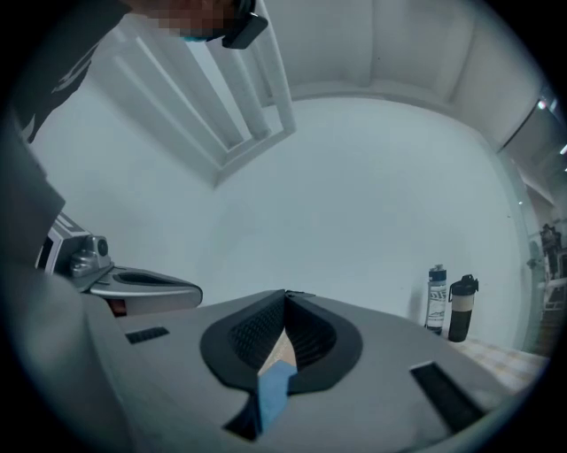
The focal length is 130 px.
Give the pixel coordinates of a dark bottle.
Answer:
[460,310]

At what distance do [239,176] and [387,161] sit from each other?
0.806 meters

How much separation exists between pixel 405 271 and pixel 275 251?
525 millimetres

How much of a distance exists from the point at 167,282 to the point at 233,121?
98.9 cm

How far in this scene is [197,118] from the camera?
585mm

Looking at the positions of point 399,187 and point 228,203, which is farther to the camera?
point 228,203

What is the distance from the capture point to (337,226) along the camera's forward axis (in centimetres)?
50.8

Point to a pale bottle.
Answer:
(437,299)

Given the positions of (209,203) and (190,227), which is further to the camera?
(209,203)

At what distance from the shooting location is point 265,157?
2.389 feet

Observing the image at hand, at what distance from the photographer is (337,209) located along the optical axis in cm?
52.8

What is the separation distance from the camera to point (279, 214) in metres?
0.584

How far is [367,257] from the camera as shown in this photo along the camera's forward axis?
0.444m

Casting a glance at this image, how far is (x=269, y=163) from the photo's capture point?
70.2 centimetres

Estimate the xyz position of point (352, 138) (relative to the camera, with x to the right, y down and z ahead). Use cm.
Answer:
(38.1, -48.2, 63.2)

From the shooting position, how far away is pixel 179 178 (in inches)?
20.96

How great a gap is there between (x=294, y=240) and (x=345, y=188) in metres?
0.317

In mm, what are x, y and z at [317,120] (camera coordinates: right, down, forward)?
(218, -686, 746)
